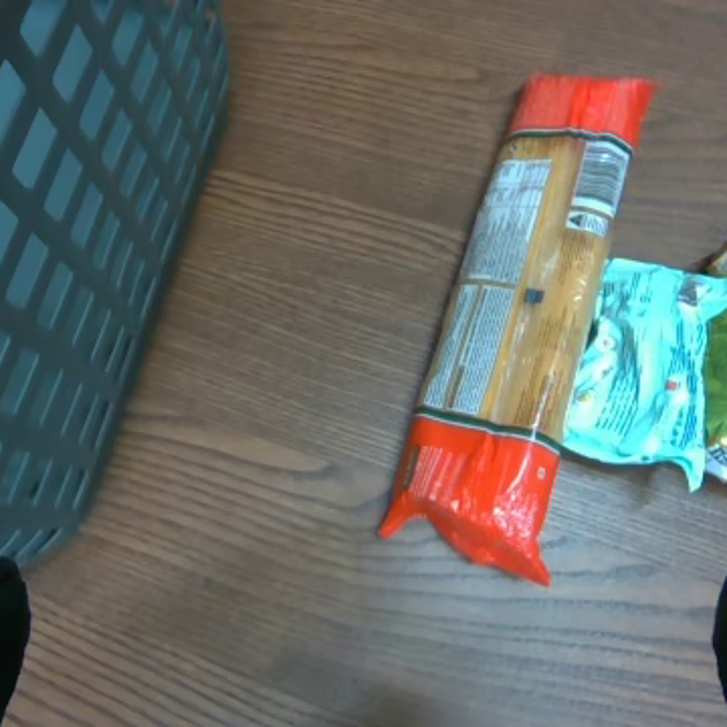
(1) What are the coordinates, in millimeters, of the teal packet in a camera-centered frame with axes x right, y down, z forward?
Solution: 140, 29, 337
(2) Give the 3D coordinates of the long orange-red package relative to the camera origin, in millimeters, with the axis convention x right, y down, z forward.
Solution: 60, 46, 325
